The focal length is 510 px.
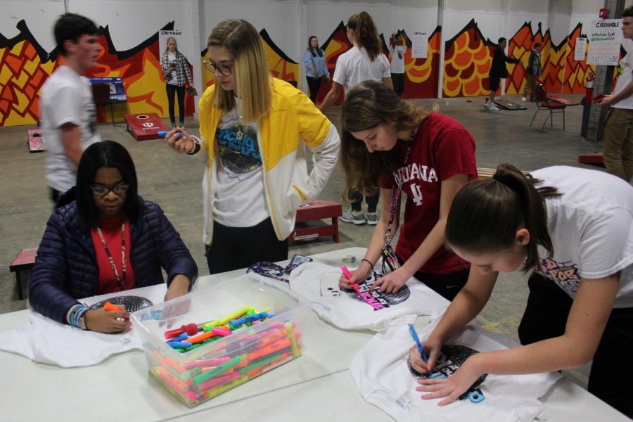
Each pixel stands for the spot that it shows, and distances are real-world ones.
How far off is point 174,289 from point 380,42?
3.35m

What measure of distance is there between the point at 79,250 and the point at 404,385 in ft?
3.80

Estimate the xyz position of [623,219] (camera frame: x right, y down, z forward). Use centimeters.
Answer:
(68, 2, 113)

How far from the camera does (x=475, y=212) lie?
44.0 inches

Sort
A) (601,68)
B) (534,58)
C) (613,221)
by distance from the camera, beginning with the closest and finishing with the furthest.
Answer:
(613,221)
(601,68)
(534,58)

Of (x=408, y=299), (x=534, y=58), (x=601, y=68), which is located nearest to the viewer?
(x=408, y=299)

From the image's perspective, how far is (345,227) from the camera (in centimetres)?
442

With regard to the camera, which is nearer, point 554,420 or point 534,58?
point 554,420

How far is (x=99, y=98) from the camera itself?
8.34 m

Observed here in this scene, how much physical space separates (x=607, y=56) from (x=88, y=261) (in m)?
7.00

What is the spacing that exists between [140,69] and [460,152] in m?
8.68

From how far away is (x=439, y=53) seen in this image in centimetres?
1237

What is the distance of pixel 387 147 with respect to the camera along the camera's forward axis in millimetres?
1713

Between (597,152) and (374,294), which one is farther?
(597,152)

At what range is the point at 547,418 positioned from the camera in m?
1.20

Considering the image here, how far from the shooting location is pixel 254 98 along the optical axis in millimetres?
1924

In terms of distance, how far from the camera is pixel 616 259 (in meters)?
1.12

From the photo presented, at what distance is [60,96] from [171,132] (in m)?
0.72

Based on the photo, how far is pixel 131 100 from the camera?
921 centimetres

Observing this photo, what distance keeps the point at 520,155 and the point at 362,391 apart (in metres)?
6.19

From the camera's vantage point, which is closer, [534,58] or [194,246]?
[194,246]

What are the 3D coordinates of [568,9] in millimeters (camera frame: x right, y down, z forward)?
(6714, -5366, 13688)

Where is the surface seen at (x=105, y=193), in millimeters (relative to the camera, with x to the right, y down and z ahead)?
(-699, -57, 1706)
